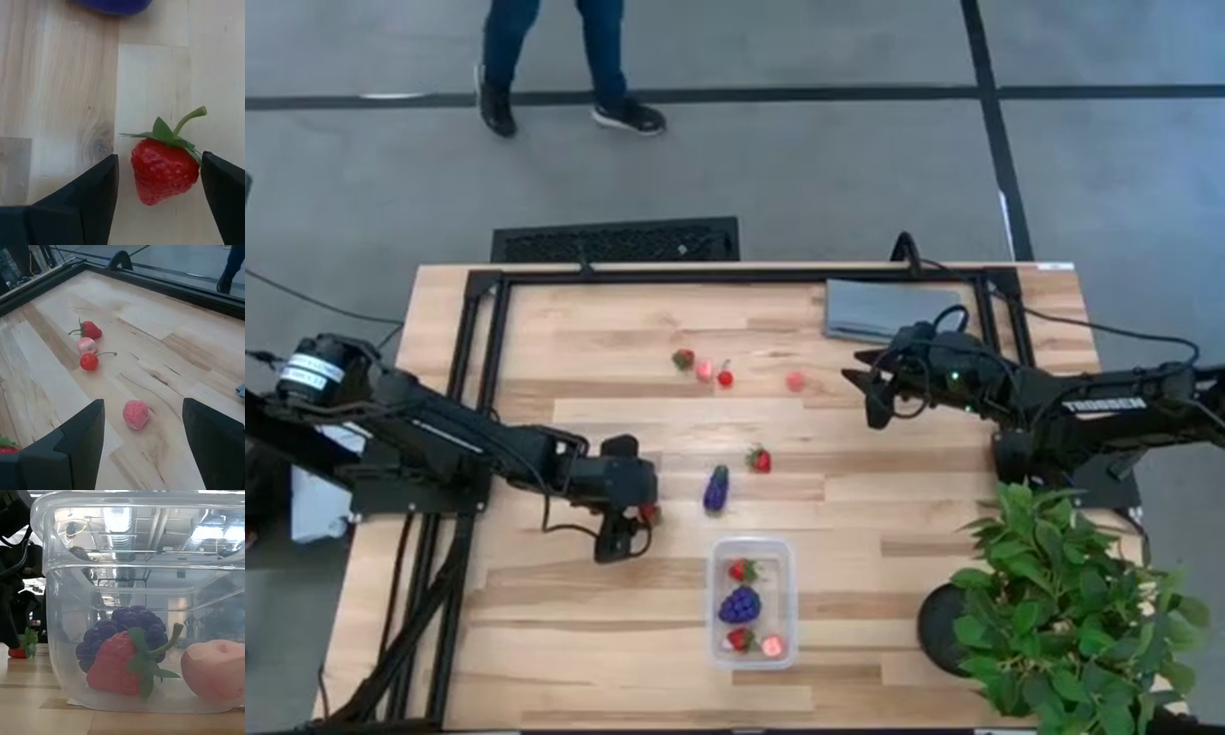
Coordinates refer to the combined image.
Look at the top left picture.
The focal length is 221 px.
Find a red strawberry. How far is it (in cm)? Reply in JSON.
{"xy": [165, 171], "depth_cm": 9.2}
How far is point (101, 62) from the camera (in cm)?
13.0
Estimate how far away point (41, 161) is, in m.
0.12
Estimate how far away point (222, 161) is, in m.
0.09
